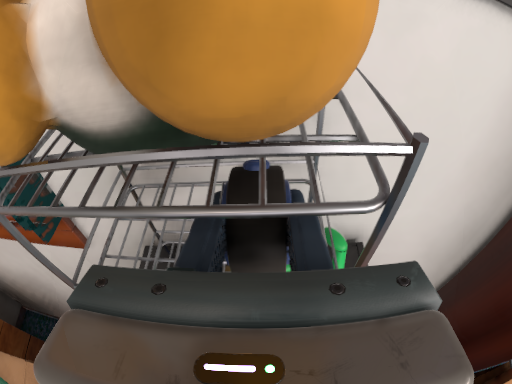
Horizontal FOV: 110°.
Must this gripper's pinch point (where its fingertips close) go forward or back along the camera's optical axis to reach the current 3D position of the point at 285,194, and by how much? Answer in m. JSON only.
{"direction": "back", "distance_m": 0.023}

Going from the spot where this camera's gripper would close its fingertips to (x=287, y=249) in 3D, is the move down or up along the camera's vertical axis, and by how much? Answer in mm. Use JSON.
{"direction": "down", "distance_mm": 23}

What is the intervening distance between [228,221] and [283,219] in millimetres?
28

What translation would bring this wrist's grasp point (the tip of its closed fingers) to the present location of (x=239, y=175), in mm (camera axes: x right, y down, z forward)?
(-10, -17, -16)

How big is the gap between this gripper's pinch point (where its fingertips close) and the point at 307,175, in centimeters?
18.3

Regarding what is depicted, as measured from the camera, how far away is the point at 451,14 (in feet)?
0.547

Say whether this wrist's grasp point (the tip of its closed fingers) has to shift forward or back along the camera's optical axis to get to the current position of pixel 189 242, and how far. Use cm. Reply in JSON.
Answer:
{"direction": "back", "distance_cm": 5.2}

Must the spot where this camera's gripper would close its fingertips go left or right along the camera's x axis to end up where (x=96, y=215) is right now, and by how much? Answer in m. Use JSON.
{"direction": "left", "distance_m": 0.068}

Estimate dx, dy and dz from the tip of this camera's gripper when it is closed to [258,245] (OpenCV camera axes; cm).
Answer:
(0.0, 1.9, -3.1)

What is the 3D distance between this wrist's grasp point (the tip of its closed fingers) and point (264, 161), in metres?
0.057

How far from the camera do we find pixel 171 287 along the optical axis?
2.77 inches

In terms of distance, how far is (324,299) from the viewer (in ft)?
0.211

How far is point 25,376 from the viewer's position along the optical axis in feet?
1.344

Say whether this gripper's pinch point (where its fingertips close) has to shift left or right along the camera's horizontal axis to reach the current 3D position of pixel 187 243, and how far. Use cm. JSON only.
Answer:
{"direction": "left", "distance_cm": 3.1}

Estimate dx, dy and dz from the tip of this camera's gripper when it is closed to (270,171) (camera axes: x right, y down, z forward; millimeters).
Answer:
(7, -19, -14)

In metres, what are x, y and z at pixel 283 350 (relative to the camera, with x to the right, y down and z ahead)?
(0.006, 0.034, 0.051)

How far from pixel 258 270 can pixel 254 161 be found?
0.204 ft

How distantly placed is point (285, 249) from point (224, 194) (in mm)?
45

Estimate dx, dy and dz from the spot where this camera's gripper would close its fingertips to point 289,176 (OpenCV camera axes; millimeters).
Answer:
(41, -27, 170)

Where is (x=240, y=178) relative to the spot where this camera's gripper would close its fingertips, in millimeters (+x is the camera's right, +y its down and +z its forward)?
(-10, -15, -18)
